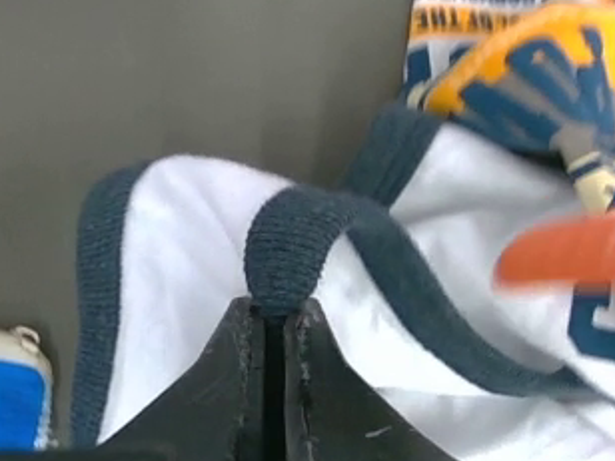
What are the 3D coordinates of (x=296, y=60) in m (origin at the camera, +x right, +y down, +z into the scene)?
(-0.004, -0.053, 0.244)

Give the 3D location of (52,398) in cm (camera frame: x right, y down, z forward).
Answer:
(-7.1, 4.7, 21.5)

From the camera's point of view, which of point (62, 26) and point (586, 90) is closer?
point (586, 90)

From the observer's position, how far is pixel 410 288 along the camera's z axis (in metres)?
0.189

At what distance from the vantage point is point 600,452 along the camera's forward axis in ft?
0.667

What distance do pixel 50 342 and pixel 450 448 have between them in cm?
11.2

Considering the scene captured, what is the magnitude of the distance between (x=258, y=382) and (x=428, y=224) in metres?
0.110

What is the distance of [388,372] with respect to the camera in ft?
0.639

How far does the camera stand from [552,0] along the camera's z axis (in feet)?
0.753

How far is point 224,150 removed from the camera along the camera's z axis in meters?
0.235

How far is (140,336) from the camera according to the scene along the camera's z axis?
0.574ft

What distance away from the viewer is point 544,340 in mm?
187

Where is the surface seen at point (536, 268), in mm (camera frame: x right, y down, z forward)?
(53, 9, 184)

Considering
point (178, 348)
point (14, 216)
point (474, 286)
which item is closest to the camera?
point (178, 348)

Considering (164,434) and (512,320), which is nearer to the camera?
(164,434)

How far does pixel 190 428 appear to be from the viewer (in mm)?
85

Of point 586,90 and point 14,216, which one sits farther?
point 14,216

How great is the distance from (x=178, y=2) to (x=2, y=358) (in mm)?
116

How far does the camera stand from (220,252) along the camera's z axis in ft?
0.584

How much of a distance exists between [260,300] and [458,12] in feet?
0.502

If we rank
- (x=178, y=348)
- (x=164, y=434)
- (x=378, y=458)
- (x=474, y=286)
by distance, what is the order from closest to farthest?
(x=378, y=458) → (x=164, y=434) → (x=178, y=348) → (x=474, y=286)

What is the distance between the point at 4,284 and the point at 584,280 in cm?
15.1
